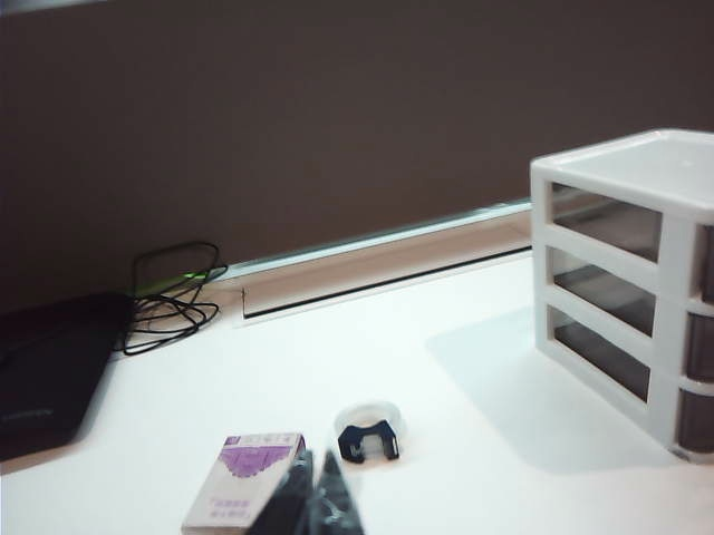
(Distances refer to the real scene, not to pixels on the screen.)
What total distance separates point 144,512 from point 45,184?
1.348 ft

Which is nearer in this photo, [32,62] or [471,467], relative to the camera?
[471,467]

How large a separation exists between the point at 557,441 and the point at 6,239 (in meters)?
0.610

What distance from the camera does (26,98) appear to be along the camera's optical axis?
1.737 feet

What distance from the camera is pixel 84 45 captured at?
52.1cm

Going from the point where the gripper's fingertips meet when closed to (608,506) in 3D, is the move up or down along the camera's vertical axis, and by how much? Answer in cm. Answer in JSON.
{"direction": "down", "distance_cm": 9.3}

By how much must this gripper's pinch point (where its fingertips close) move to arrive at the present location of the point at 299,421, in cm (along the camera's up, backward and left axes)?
(-7.8, -28.8, 4.1)

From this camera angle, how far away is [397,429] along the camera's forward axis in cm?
34.9

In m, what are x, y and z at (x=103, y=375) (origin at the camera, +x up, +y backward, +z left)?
(-0.102, -0.487, 0.252)

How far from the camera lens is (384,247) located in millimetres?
693

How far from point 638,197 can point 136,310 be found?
0.545m

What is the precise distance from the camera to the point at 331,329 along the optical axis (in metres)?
0.507

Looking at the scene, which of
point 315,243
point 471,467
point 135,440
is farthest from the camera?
point 315,243

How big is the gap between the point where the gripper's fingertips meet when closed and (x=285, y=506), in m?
0.015

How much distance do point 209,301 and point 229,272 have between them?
0.074 meters

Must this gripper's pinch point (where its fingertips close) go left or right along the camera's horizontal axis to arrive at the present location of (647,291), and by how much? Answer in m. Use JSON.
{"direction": "right", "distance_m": 0.173}

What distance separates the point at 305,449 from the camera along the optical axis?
33.7 centimetres

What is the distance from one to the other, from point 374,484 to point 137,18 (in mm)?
503

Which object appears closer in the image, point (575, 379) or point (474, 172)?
point (575, 379)

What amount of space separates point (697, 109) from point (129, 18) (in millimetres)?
735

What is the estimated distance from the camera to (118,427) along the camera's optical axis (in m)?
0.408

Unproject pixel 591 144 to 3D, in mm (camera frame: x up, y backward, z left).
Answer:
(172, -701, -310)

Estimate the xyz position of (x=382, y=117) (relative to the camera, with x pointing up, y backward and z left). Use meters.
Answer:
(0.185, -0.619, -0.019)

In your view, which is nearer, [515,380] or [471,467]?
[471,467]

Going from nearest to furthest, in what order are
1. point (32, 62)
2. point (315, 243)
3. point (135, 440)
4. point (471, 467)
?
point (471, 467), point (135, 440), point (32, 62), point (315, 243)

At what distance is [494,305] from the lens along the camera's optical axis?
50.4 centimetres

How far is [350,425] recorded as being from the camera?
34.8 centimetres
